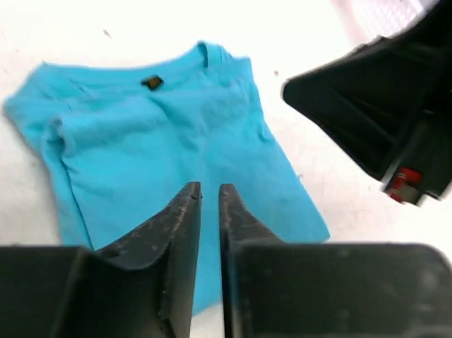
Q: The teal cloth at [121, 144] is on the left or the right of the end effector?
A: left
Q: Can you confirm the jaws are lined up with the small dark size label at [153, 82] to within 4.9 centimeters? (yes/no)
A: no
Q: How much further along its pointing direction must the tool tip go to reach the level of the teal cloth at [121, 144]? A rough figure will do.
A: 11 centimeters from the fingertips.
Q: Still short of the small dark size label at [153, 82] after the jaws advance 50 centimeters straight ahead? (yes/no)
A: no
